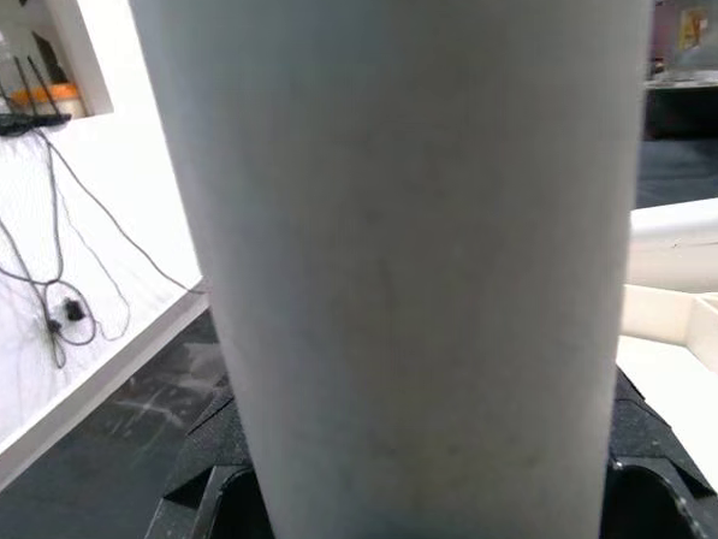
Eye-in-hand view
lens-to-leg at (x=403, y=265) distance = 4cm
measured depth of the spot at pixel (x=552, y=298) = 4cm
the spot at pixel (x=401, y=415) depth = 5cm
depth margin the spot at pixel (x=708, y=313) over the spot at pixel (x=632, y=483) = 21cm
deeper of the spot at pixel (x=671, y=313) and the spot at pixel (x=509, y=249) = the spot at pixel (x=671, y=313)
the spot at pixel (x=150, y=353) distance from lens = 39cm
